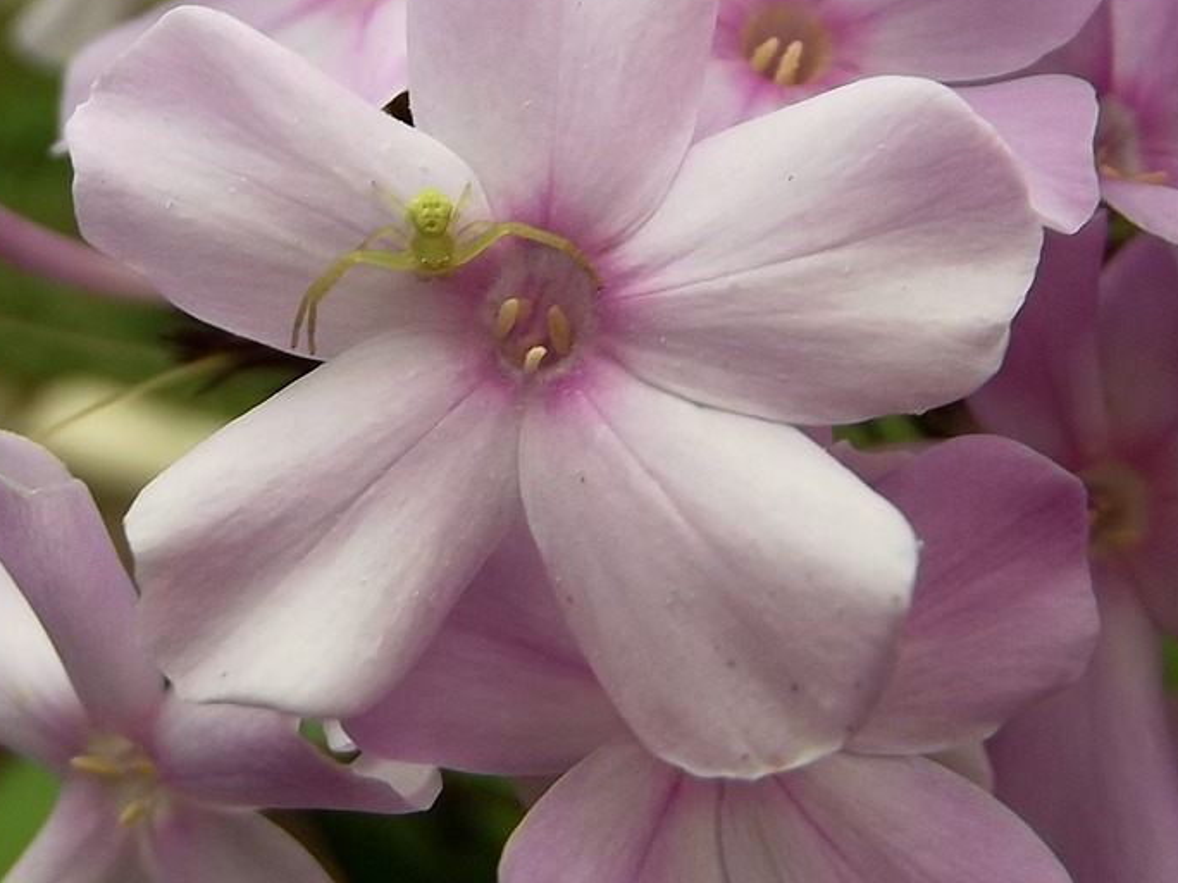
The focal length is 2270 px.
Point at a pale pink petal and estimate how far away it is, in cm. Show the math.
Pixel: (832, 260)
Endpoints: (612, 331), (1025, 198)
Size in the image = sqrt((1025 - 612)^2 + (331 - 198)^2) = 434 px
Physical size ≈ 1.1 cm
Depth = focal length * physical size / size in the image = 2270 * 1.1 / 434 = 5.8 cm
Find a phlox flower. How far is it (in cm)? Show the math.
Pixel: (551, 319)
Endpoints: (69, 135), (908, 537)
Size in the image = sqrt((908 - 69)^2 + (537 - 135)^2) = 930 px
Physical size ≈ 2.4 cm
Depth = focal length * physical size / size in the image = 2270 * 2.4 / 930 = 5.9 cm
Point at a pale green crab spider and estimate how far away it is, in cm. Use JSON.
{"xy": [424, 250], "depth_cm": 5.9}
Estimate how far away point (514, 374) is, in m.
0.061
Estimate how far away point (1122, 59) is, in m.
0.069
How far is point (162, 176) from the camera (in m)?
0.059
